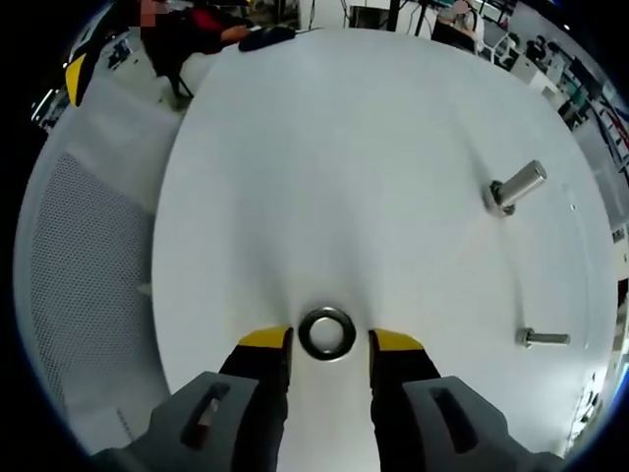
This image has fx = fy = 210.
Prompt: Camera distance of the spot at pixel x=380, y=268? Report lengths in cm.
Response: Depth: 12.7 centimetres.

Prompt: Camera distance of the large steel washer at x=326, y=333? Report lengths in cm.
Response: Depth: 11.7 centimetres.

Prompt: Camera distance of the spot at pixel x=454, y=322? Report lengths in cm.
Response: Depth: 11.5 centimetres.

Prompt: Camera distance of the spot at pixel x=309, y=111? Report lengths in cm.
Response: Depth: 16.8 centimetres.

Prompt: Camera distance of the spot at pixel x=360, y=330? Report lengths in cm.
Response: Depth: 11.7 centimetres.

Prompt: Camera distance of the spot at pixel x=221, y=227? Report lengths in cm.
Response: Depth: 13.7 centimetres.

